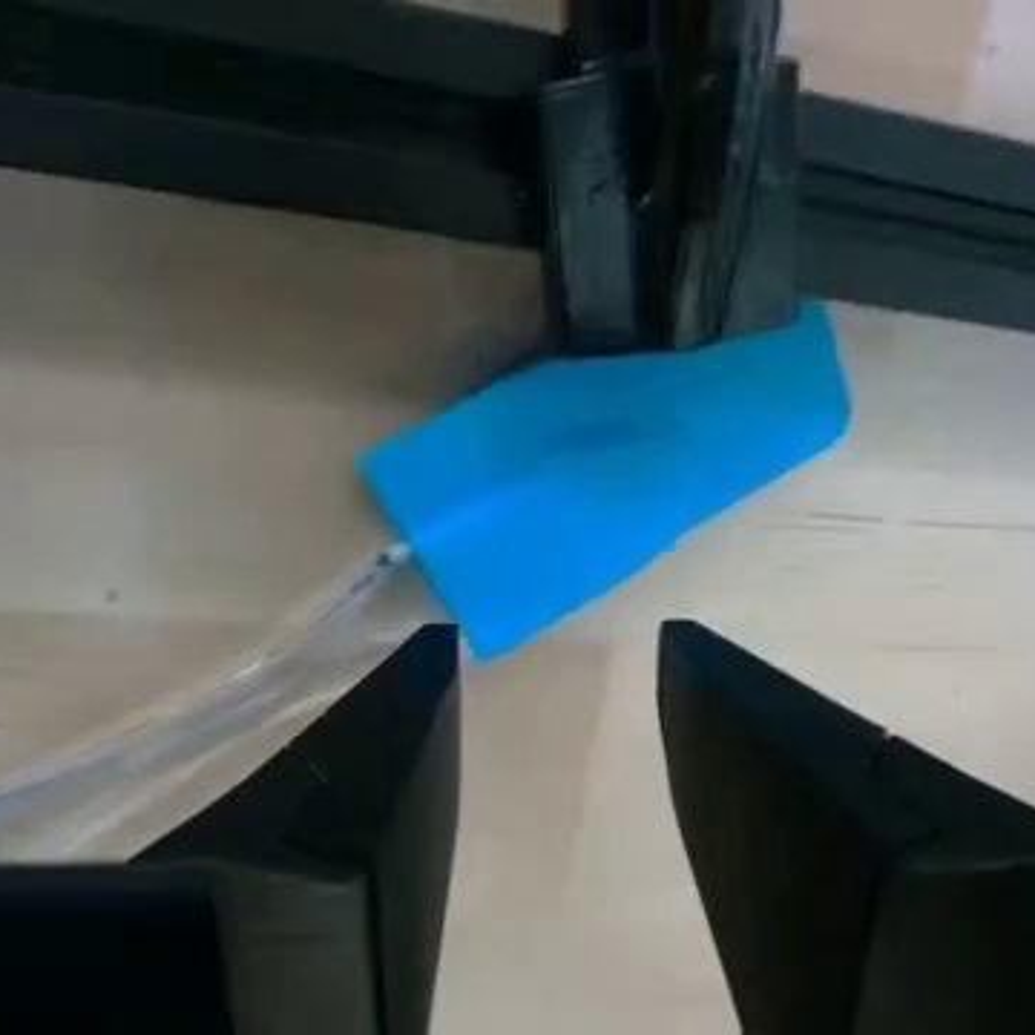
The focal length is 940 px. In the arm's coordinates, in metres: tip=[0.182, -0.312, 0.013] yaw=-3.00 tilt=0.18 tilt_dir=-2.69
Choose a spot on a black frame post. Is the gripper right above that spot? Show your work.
Black frame post: at (679, 173)
Spot straight below the gripper: (553, 627)
Offset right in the image ≈ 0.005 m
Offset up in the image ≈ 0.054 m
Image right, in the arm's axes = (cos(yaw), sin(yaw)) = (cos(-3.00), sin(-3.00)) = (-0.990, -0.141)
Image up, in the arm's axes = (-sin(yaw), cos(yaw)) = (0.141, -0.990)
Move = offset right × image right + offset up × image up = 0.005 × (-0.990, -0.141) + 0.054 × (0.141, -0.990) = (0.003, -0.054) m
New position = tip + move = (0.182, -0.312) + (0.003, -0.054) = (0.185, -0.366) m
Distance to move = √(0.003² + (-0.054)²) = 0.054 m
Lined up (within 0.02 m)? 0.054 ≥ 0.02, so no
